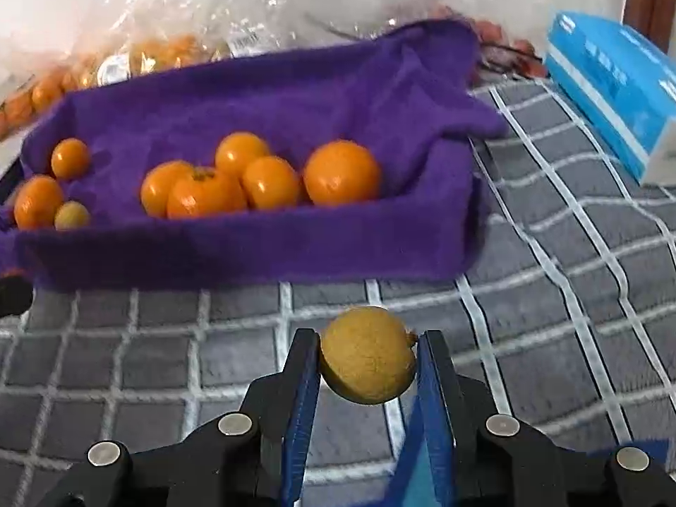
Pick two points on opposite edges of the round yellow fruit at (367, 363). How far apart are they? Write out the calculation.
Physical size ≈ 2.6 cm
Opposite edges: (367, 405), (369, 306)
Size in pixels = √((369 - 367)² + (405 - 306)²) = 99 px
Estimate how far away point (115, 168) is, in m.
0.29
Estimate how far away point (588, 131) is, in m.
0.26
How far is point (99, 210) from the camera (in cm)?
25.1
